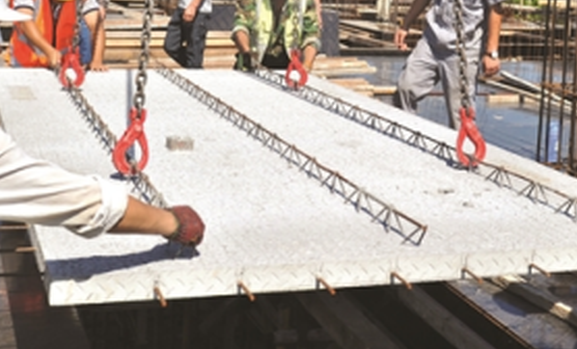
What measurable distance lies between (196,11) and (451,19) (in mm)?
3031

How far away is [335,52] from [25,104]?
30.3 ft

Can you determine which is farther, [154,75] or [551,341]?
[154,75]

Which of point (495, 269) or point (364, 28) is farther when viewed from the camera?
point (364, 28)

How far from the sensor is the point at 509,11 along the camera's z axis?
74.7 ft

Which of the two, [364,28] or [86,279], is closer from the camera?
[86,279]

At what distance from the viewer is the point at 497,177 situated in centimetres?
482

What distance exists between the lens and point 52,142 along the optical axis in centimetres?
540

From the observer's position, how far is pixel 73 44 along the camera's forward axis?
785cm

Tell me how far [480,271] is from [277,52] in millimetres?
5507

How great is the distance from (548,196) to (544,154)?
5.81 meters

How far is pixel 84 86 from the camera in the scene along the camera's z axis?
7.44m

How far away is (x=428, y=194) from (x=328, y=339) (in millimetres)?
1685

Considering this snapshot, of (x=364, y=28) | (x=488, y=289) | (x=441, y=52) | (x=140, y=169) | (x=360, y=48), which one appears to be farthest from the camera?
(x=364, y=28)

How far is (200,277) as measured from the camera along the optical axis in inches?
136

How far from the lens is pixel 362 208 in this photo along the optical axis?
428 cm

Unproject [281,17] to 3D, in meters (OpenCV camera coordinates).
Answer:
(-0.06, -1.23, 8.65)

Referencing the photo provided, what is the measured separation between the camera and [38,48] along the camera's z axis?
873 centimetres

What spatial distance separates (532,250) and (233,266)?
103 centimetres

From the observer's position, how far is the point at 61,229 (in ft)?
12.5

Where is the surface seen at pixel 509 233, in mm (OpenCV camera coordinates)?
(791, 212, 3951)

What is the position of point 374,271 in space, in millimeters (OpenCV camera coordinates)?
(280, 312, 3616)

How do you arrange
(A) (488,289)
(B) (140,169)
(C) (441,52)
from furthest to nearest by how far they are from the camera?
(C) (441,52) > (A) (488,289) > (B) (140,169)
